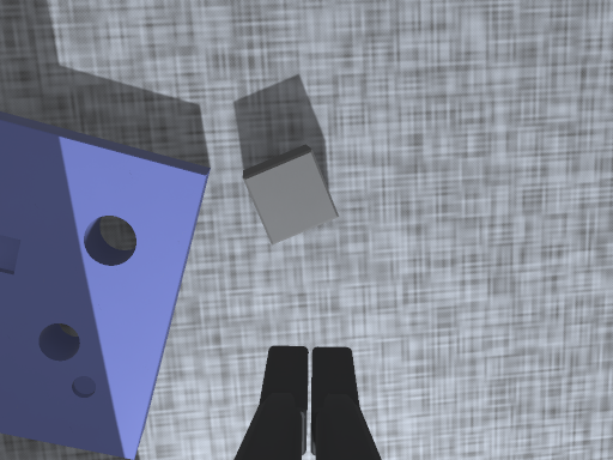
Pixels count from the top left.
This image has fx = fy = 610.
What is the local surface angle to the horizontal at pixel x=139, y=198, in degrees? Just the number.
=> 0
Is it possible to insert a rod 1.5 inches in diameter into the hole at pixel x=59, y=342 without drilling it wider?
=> No
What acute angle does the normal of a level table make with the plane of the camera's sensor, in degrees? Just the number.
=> 77
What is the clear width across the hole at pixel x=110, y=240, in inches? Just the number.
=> 1.1
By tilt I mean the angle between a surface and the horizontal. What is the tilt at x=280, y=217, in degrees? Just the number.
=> 0
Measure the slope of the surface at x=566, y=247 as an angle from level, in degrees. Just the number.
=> 0
